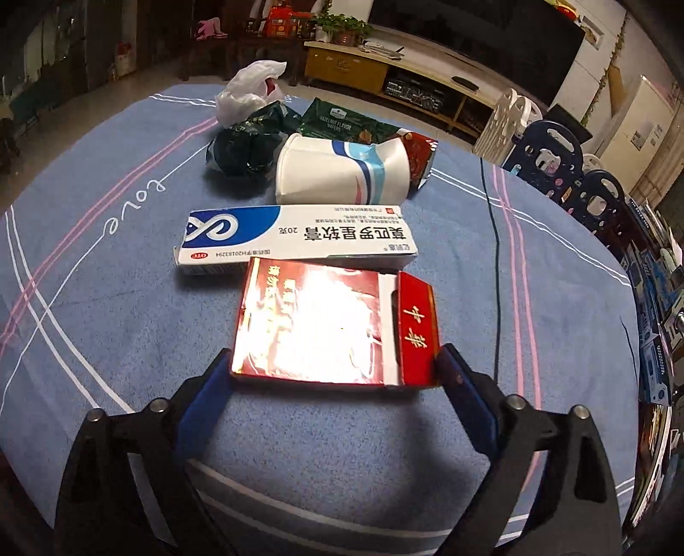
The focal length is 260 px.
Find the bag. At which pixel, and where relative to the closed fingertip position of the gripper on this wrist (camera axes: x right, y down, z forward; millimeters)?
(248,86), offset (-79, -201, 44)

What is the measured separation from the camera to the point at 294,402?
0.111 m

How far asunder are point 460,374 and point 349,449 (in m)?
0.060

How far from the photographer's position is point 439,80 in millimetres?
1369

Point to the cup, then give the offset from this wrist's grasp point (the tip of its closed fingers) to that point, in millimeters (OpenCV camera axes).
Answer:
(342, 175), offset (1, -99, 25)

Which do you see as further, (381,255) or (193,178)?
(193,178)

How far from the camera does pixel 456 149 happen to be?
0.309m

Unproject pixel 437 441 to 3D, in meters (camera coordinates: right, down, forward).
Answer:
(0.050, 0.083, 0.108)

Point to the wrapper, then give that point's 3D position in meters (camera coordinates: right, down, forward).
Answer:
(248, 146), at (-0.060, -0.087, 0.153)

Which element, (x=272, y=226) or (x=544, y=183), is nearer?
(x=272, y=226)

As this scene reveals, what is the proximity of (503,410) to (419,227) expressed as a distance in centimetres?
15.4

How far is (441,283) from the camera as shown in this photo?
168 mm

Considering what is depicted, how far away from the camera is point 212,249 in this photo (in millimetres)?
123

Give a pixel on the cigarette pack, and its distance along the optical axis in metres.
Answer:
[325, 329], 0.110 metres

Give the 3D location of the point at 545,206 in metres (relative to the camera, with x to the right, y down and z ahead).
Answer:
(0.290, -0.099, 0.277)

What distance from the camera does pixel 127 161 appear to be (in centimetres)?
18.5

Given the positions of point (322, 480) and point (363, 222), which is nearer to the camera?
point (322, 480)

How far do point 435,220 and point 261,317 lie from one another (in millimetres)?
164

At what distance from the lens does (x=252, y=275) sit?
116mm

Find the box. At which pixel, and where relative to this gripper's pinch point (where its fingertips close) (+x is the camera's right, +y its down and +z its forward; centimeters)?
(295, 235), offset (-2.4, -5.8, 0.8)

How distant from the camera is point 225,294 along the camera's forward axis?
13.4 centimetres

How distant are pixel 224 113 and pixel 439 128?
1.955 metres
